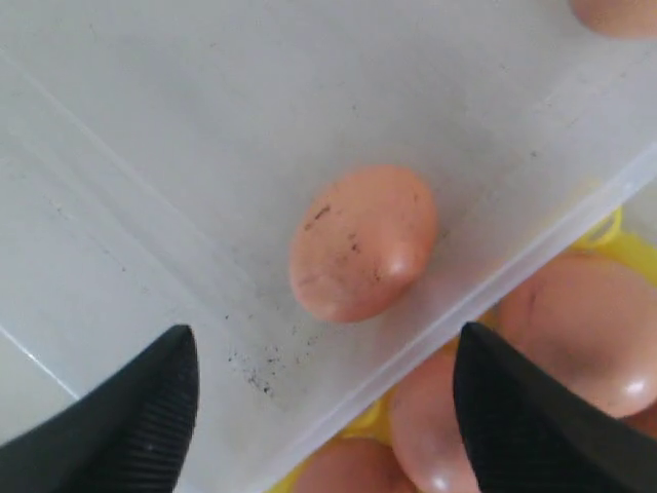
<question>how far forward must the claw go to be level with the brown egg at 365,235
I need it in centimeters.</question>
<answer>3.5</answer>
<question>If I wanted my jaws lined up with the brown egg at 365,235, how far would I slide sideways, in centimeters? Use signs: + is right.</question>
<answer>1.2</answer>
